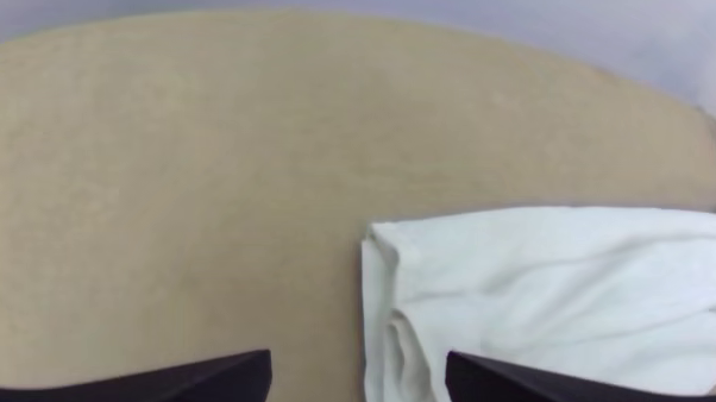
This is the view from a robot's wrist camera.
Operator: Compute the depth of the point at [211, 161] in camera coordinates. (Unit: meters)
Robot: 0.209 m
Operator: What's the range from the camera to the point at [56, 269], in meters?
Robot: 0.160 m
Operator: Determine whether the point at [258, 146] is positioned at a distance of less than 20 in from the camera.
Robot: yes
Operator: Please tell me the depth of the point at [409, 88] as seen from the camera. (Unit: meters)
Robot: 0.272 m
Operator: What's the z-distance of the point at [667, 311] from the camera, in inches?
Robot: 10.3 in
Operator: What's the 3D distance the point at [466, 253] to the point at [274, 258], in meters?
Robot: 0.107 m
